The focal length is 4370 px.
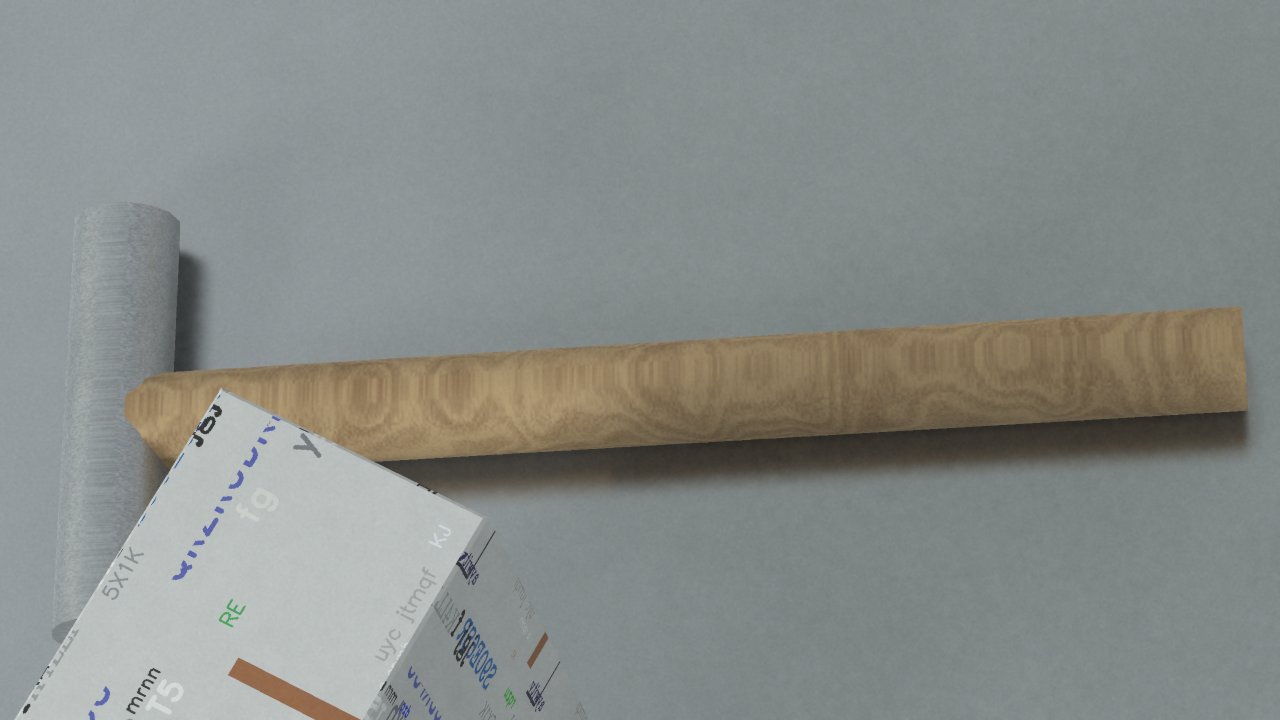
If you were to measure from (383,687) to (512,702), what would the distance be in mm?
79

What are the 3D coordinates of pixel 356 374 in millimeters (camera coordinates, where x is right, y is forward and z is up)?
(-69, 1063, -4)

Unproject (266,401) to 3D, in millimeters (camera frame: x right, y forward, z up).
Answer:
(-91, 1063, -10)

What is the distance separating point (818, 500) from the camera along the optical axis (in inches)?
41.68

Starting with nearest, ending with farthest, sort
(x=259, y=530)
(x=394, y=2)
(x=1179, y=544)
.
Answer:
(x=259, y=530) → (x=1179, y=544) → (x=394, y=2)

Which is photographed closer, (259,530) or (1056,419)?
(259,530)

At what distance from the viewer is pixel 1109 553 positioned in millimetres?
1042

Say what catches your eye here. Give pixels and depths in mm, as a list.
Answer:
- hammer [575,387]: 1052 mm

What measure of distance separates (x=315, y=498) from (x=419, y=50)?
24.2 centimetres

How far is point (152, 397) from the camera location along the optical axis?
3.504 feet

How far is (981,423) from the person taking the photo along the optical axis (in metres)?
1.048

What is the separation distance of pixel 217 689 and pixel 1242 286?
301 mm

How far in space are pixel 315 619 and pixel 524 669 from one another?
78mm

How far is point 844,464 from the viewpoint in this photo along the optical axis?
3.482 ft

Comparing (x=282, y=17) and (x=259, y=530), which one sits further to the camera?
(x=282, y=17)

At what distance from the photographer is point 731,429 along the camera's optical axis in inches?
41.41

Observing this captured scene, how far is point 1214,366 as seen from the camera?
1.031 meters

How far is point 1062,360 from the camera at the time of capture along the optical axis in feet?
3.399
